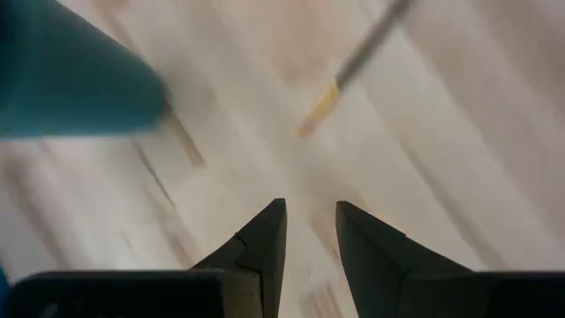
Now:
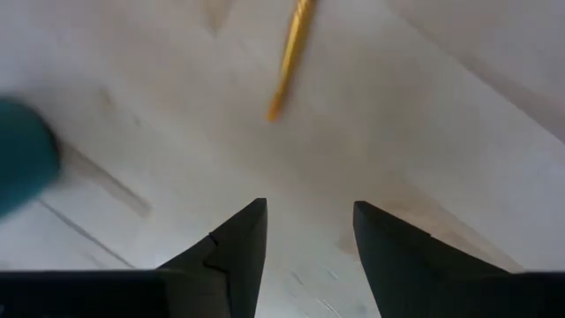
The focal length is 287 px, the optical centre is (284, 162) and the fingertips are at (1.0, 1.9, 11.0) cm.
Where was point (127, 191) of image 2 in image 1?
[194, 149]
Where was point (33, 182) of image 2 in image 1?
[135, 124]
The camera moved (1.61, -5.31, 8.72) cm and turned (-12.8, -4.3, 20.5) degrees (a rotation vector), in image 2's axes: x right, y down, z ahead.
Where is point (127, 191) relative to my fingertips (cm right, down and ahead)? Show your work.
Match in image 1: (194, 149)
Lens distortion: small
With the camera's turn undone = (194, 149) rotated by (12.8, 4.3, -20.5) degrees = (205, 115)
Shift in x = 205 - 127 = 78 px
Pixels from centre = 205 - 284 = -79 px
Depth = (focal length * move right - pixels from centre * move ahead) / shift = (287 * 1.61 - (-79) * 8.72) / 78 = (462.07 - (-688.88)) / 78 = 1150.95 / 78 = 14.8 cm
Right of the camera = (x - centre x) * depth / focal length = (127 - 284) * 14.8 / 287 = -8.1 cm
Down from the camera = (y - centre y) * depth / focal length = (191 - 162) * 14.8 / 287 = 1.5 cm
Offset = (right, down, depth) - fingertips = (-8.1, 1.5, 14.8) - (1.0, 1.9, 11.0) = (-9.1, -0.4, 3.8) cm
Between the fingers? no
